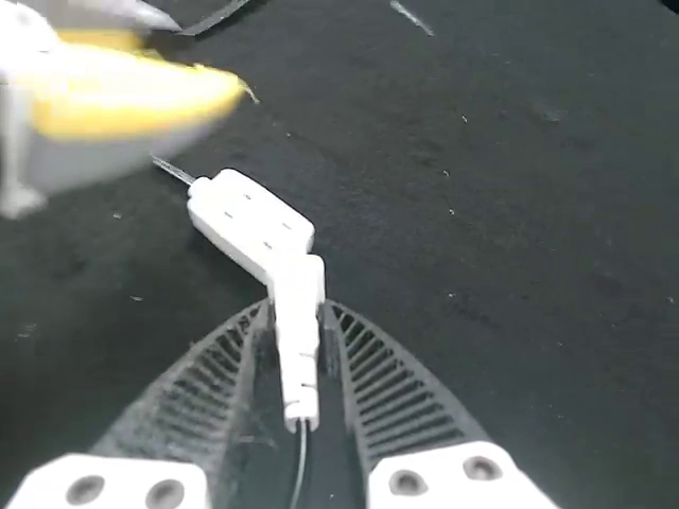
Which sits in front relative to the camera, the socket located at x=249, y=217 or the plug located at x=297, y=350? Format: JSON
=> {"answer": "plug"}
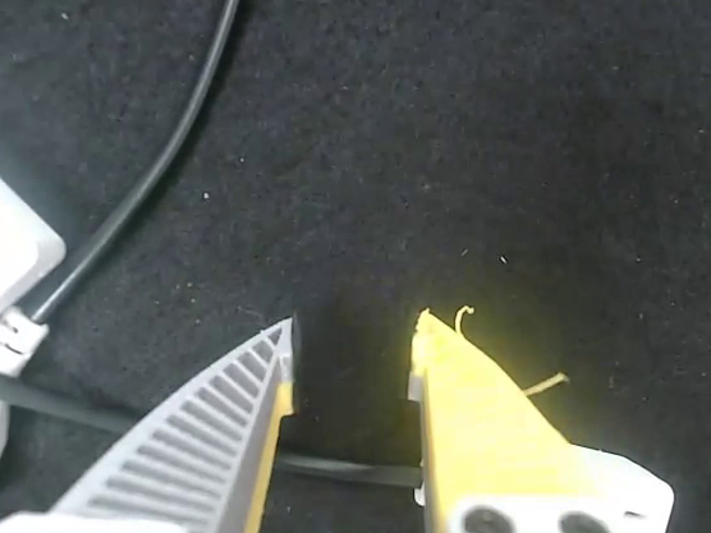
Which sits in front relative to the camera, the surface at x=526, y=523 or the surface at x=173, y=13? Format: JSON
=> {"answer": "surface at x=526, y=523"}
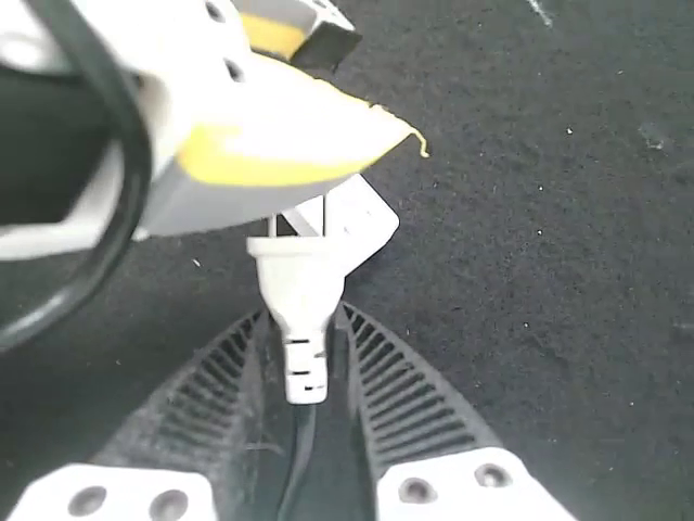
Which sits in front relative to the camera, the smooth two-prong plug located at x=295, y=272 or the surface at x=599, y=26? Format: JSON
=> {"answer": "smooth two-prong plug located at x=295, y=272"}
